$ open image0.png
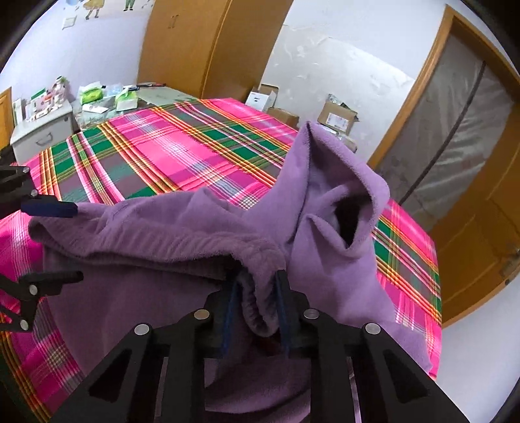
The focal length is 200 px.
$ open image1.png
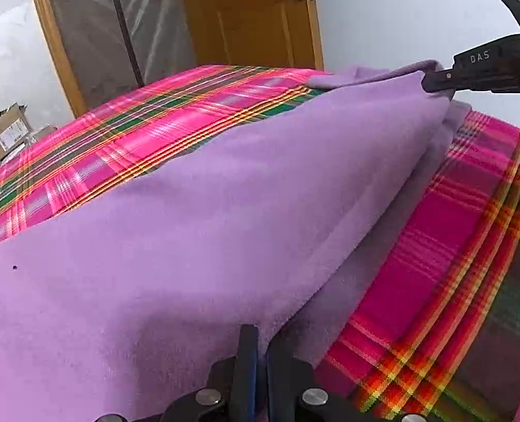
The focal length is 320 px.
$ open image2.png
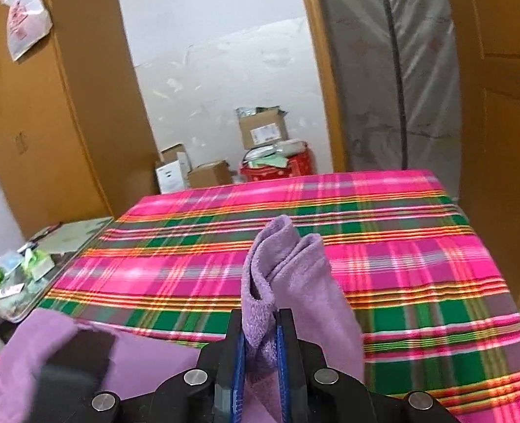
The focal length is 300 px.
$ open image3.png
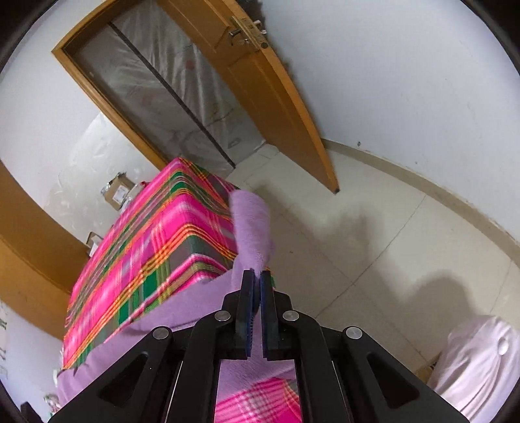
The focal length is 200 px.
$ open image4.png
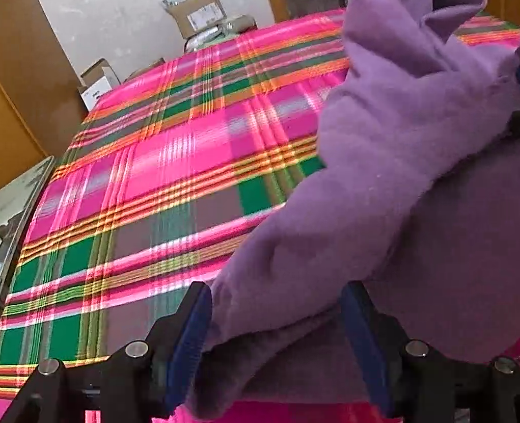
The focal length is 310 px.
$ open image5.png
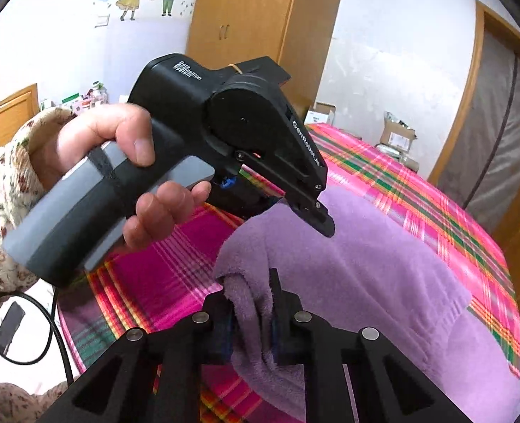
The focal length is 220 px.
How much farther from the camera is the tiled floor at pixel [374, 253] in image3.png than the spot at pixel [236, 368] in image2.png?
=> 70.3 cm
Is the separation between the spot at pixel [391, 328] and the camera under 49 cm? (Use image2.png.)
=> yes
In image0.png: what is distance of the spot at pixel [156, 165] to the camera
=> 25.0 cm
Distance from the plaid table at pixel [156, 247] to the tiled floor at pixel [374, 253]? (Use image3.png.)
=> 84.1 cm
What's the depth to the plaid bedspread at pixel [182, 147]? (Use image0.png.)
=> 29.5 cm
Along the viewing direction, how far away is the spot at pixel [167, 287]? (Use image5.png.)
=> 15.2 cm
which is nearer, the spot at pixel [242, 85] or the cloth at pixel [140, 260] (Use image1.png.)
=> the cloth at pixel [140, 260]
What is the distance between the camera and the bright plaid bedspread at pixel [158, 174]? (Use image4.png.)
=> 27.7 cm
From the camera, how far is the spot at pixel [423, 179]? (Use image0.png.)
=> 115.4 cm
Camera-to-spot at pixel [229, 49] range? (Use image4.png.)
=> 48.2 cm
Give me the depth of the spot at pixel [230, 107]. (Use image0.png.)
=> 48.2 cm
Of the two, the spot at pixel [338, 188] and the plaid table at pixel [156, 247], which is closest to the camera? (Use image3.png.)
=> the plaid table at pixel [156, 247]
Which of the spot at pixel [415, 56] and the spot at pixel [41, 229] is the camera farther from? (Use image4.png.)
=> the spot at pixel [41, 229]
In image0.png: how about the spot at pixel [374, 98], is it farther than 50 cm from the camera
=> yes
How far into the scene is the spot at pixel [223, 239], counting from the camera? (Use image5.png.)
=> 20.1 cm
